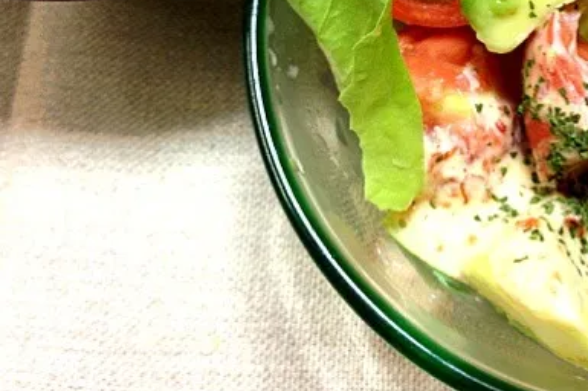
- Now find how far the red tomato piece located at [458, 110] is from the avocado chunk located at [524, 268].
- My estimate is 0.038 m.
